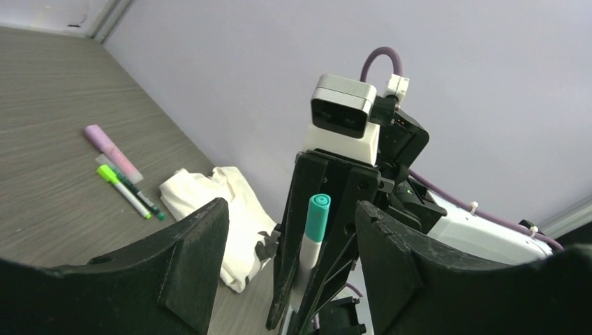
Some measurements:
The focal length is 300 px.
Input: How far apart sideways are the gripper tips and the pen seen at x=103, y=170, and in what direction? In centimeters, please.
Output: Left by 29.0 cm
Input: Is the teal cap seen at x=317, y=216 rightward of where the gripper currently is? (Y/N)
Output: Y
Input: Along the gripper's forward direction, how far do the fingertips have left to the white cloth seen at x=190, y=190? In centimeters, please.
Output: 23.7 cm
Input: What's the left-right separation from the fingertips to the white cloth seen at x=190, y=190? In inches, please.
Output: Left by 7.4 in
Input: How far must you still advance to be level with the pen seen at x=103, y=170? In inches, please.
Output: 8.2 in
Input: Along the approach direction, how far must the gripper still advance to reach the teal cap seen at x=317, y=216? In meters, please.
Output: 0.010 m
